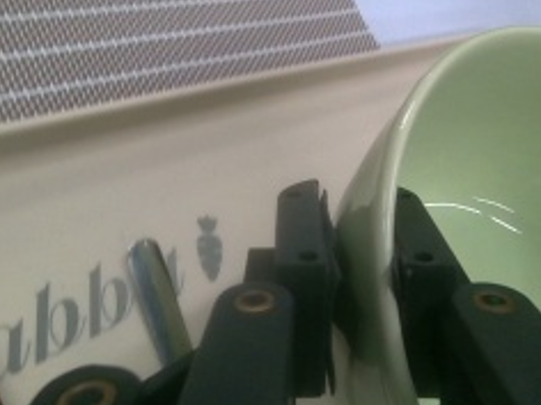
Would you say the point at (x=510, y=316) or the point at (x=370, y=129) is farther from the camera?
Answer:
the point at (x=370, y=129)
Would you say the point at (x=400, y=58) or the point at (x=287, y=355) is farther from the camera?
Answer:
the point at (x=400, y=58)
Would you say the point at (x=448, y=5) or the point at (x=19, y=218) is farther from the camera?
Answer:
the point at (x=448, y=5)
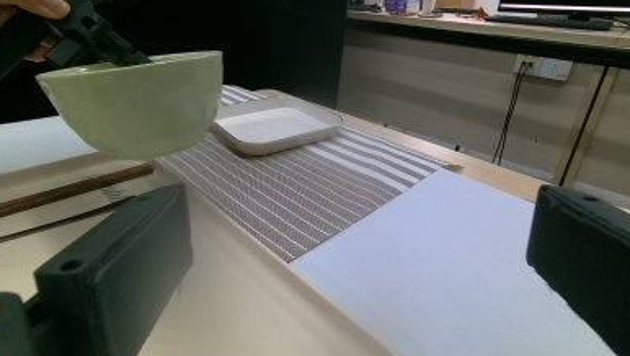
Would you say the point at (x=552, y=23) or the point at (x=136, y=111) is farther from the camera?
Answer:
the point at (x=552, y=23)
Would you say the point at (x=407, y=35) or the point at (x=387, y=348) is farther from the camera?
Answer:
the point at (x=407, y=35)
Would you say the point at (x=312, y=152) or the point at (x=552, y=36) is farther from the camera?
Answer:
the point at (x=552, y=36)
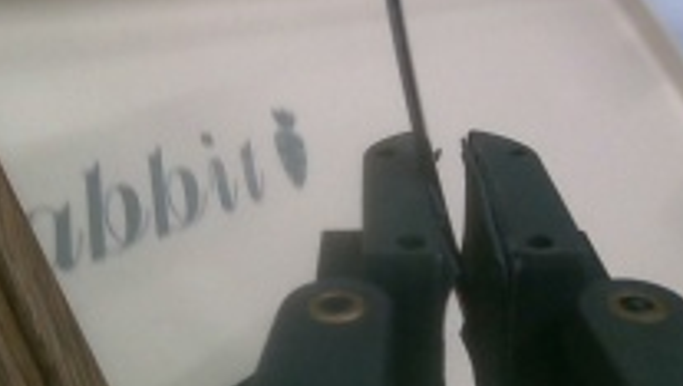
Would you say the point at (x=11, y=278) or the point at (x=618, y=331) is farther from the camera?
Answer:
the point at (x=11, y=278)
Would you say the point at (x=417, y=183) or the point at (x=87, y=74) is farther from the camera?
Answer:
the point at (x=87, y=74)
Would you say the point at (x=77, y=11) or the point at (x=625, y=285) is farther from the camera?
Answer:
the point at (x=77, y=11)
